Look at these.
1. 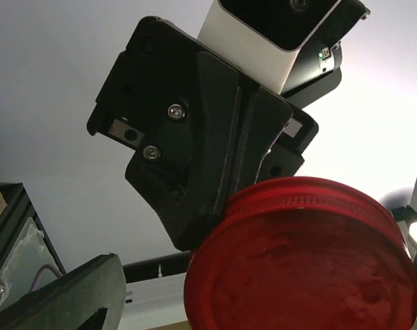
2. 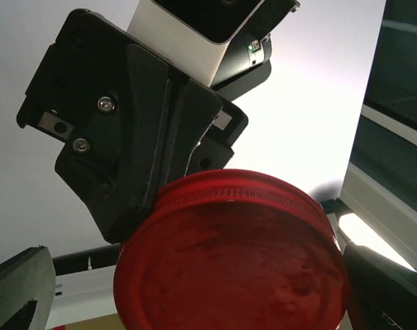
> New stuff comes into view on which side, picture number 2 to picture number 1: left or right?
Left
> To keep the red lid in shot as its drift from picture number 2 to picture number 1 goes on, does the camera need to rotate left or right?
Right
